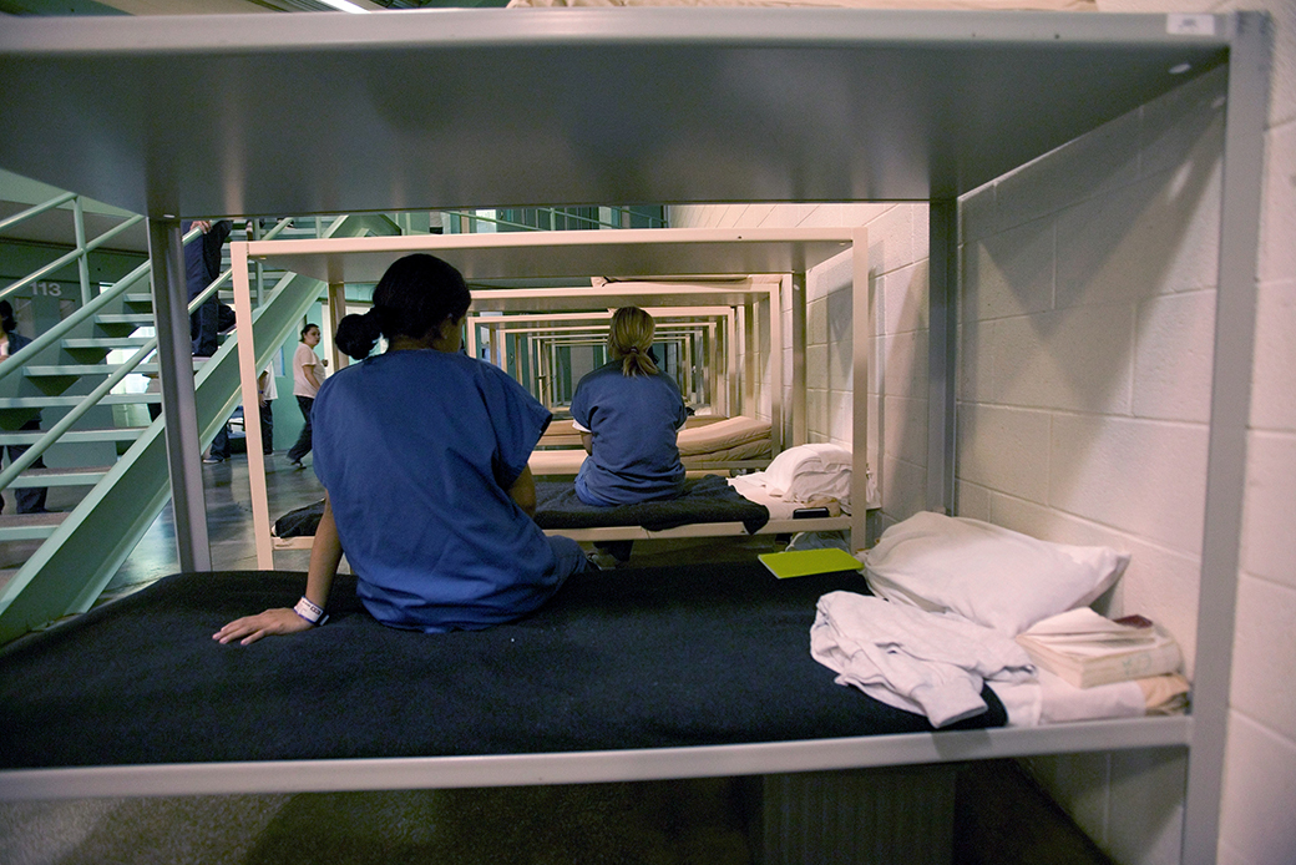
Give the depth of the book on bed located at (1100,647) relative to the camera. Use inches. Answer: 50.2in
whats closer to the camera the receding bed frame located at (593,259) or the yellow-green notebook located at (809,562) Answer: the yellow-green notebook
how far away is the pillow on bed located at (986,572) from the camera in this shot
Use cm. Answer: 145.3cm
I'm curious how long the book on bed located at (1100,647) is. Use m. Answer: 0.279m
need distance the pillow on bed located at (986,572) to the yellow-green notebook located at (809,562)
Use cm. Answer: 45.7cm
